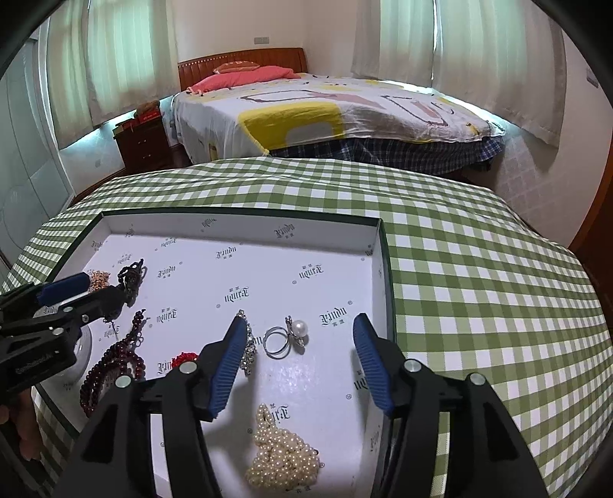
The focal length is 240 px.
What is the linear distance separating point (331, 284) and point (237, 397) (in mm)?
104

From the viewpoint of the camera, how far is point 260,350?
141 mm

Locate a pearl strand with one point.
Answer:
[281,455]

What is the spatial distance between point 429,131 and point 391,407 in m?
0.79

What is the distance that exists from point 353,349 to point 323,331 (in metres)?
0.02

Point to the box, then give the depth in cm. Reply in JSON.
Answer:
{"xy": [245, 215], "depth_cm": 19.2}

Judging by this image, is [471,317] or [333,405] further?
[471,317]

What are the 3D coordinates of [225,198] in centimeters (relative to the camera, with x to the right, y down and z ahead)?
(-8.6, -7.6, 25.9)

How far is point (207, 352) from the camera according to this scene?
8.6 cm

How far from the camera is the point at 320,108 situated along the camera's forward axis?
1.308 feet

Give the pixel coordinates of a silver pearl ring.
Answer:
[283,337]

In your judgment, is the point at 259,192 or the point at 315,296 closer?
the point at 315,296

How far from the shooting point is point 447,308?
154mm

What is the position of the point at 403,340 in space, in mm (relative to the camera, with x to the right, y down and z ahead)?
(70, 52, 141)

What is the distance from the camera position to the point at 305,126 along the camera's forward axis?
1.333ft

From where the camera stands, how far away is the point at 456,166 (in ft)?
2.54

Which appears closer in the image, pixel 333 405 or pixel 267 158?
pixel 333 405

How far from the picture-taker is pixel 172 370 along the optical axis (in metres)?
0.07

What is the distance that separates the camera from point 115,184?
1.416ft

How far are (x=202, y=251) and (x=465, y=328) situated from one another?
0.23m
